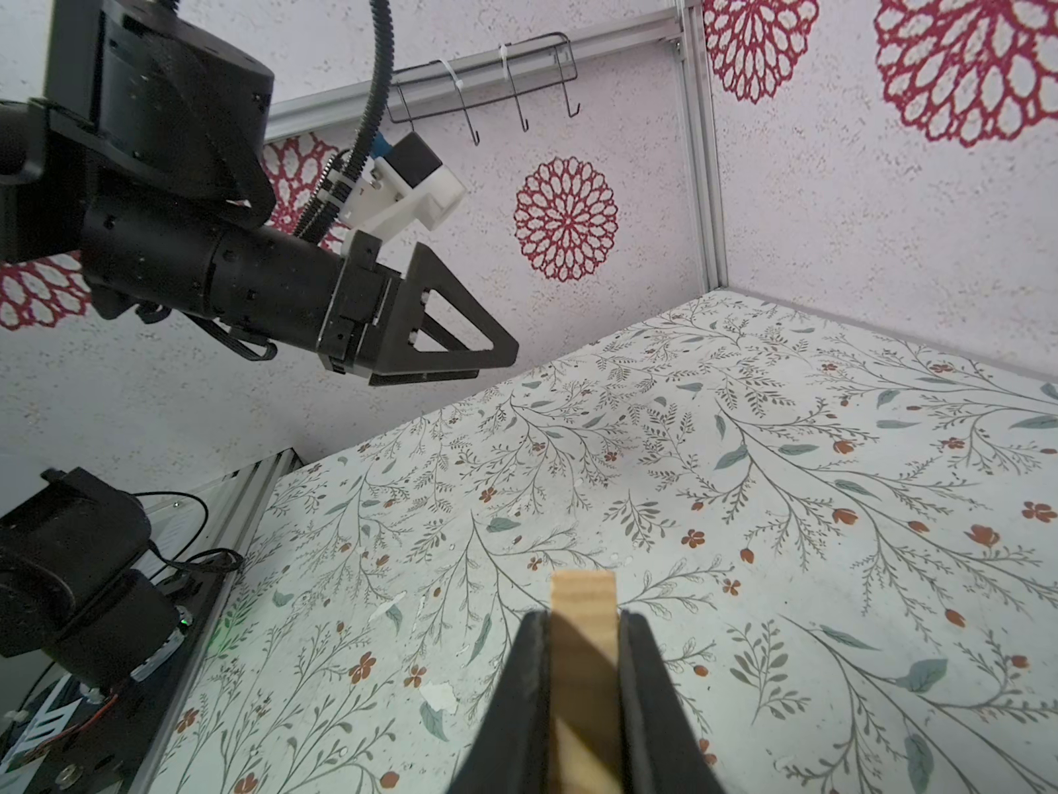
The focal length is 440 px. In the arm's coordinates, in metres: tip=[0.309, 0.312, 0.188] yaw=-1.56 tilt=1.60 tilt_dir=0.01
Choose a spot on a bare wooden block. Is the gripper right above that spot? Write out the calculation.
Bare wooden block: pixel (584, 591)
Spot straight below the gripper: (581, 639)
Offset right in the picture ≈ 0.004 m
Offset up in the picture ≈ 0.002 m
Picture right, in the arm's axes = (cos(yaw), sin(yaw)) = (cos(-1.56), sin(-1.56)) = (0.011, -1.000)
Picture up, in the arm's axes = (-sin(yaw), cos(yaw)) = (1.000, 0.011)
Move = offset right × picture right + offset up × picture up = 0.004 × (0.011, -1.000) + 0.002 × (1.000, 0.011) = (0.002, -0.004) m
New position = tip + move = (0.309, 0.312) + (0.002, -0.004) = (0.311, 0.308) m
Length of the move = √(0.002² + (-0.004)²) = 0.004 m
Lined up (within 0.02 m)? 0.004 < 0.02, so yes
